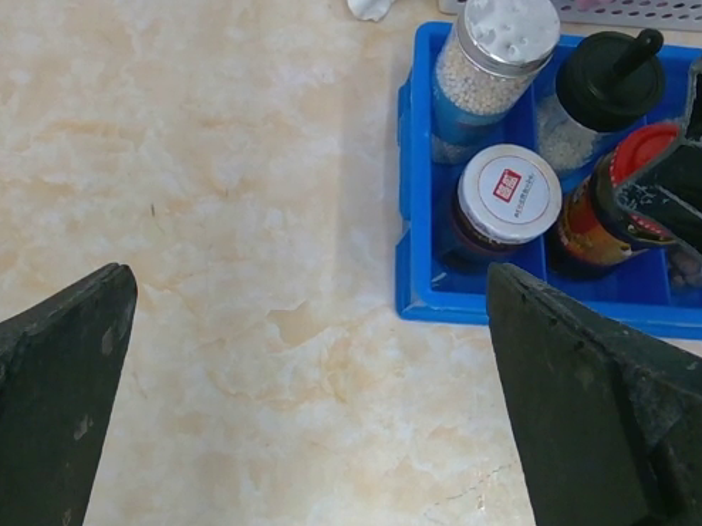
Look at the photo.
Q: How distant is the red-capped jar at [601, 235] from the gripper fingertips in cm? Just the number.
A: 29.4
